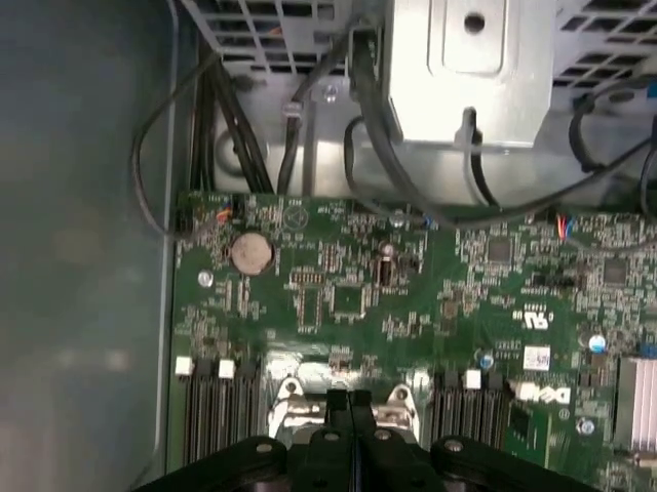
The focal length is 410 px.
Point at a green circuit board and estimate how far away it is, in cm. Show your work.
Location: (330, 294)
Opposite edges: (173, 330), (635, 353)
Size in the image = sqrt((635 - 173)^2 + (353 - 330)^2) = 463 px
Actual size: about 23.2 cm
Distance from the camera = focal length * actual size / size in the image = 410 * 23.2 / 463 = 20.5 cm
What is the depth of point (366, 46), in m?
0.140
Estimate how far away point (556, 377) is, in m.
0.202
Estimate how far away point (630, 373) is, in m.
0.195
